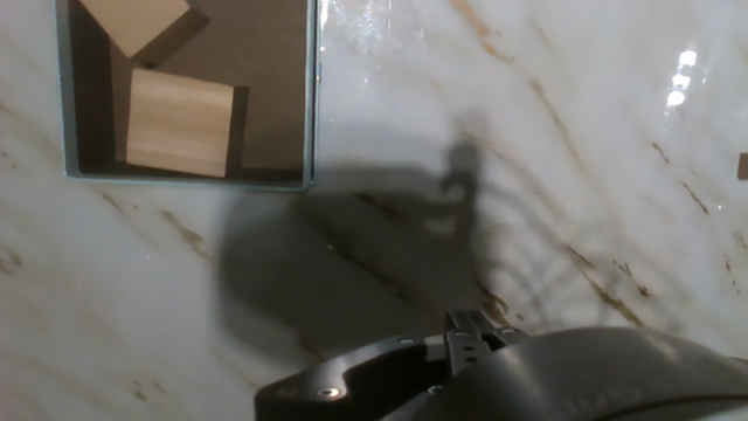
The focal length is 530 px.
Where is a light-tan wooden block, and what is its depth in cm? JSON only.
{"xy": [188, 111], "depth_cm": 32.6}
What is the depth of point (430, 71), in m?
0.40
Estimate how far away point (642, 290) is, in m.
0.45
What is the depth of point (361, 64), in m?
0.39
